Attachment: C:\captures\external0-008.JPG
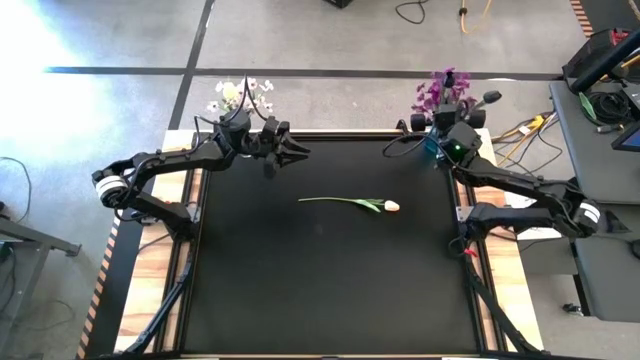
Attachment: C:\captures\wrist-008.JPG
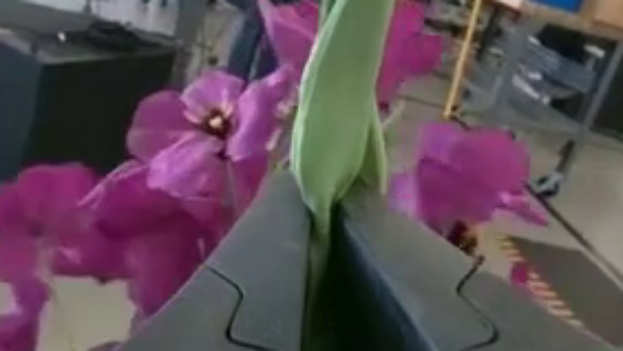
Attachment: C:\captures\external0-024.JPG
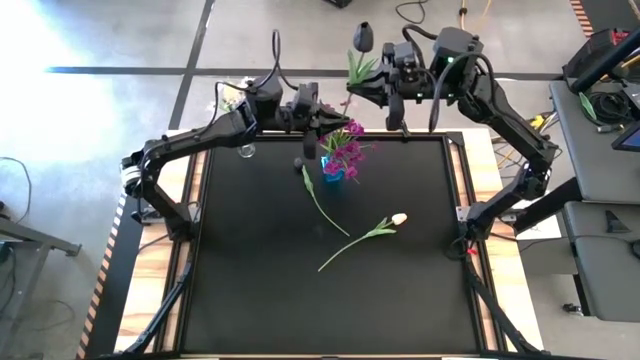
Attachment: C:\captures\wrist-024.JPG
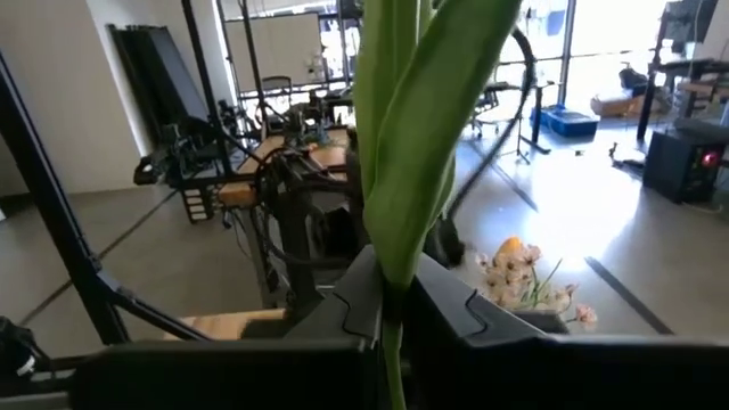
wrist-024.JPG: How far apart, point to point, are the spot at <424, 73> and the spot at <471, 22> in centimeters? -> 1.2
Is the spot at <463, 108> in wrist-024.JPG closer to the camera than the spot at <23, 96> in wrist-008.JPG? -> Yes.
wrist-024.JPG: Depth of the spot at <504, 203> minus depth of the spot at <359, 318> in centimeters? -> 320.6
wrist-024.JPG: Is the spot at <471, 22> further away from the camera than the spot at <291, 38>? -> No.
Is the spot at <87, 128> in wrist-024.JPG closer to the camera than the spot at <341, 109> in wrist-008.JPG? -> No.
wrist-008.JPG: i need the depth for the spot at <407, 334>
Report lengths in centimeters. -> 7.1
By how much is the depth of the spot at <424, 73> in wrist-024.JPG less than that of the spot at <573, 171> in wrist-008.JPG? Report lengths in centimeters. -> 453.5
